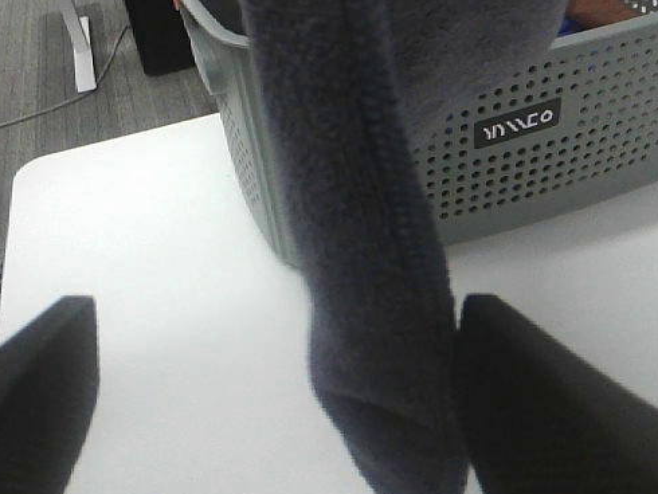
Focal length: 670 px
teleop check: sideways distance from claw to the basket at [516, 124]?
Right by 16.2cm
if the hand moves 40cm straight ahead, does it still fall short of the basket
No
